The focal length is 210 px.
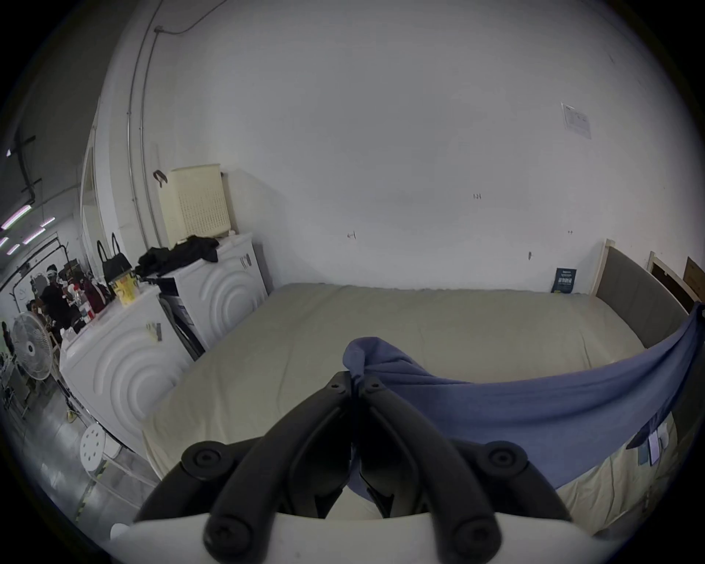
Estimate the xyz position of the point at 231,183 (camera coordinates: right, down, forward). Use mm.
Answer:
(-816, -673, 1151)

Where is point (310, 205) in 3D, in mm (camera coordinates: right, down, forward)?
(-231, -427, 1085)

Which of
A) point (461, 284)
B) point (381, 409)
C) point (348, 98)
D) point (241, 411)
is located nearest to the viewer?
point (381, 409)

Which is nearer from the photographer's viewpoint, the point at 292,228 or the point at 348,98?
the point at 348,98

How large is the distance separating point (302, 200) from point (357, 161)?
37.6 cm

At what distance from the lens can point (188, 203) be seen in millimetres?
869

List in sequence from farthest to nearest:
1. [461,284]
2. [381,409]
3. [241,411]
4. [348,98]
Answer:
1. [461,284]
2. [348,98]
3. [241,411]
4. [381,409]

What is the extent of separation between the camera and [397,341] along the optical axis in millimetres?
716

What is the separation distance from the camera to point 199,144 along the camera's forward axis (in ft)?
3.491

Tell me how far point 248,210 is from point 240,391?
1.109 meters

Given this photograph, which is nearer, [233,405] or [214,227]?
[233,405]

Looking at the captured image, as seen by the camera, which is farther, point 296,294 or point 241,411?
point 296,294

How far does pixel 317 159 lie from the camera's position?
0.955m

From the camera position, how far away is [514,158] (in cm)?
66.5

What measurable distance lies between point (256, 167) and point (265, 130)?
238 millimetres

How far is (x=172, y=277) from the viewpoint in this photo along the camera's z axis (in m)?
0.672

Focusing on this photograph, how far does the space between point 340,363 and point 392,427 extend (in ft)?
2.077

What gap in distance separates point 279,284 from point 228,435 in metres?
1.101

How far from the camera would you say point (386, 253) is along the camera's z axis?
109.1cm

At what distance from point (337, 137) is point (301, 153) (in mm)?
218

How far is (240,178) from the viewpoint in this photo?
3.668 ft

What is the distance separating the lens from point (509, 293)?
868mm

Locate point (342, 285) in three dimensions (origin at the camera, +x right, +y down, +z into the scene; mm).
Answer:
(-65, 14, 1265)
